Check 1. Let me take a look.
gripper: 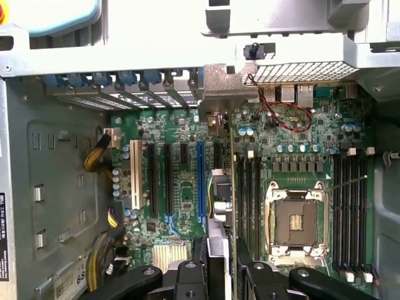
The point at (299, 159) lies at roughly 29.8 cm from the camera.
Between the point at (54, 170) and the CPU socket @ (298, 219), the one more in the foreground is the point at (54, 170).
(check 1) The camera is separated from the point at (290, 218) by 30.2 cm.
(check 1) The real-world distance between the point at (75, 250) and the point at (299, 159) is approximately 26.9 cm.
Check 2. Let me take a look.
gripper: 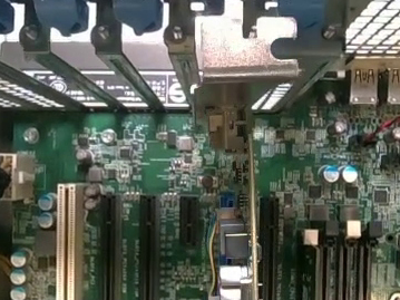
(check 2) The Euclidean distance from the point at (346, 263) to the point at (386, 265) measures 2.2 cm.
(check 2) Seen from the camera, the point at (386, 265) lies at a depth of 22.3 cm.
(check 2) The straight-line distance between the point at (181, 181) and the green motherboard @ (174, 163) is 1.0 cm.
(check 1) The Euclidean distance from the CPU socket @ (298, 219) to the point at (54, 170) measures 27.3 cm.
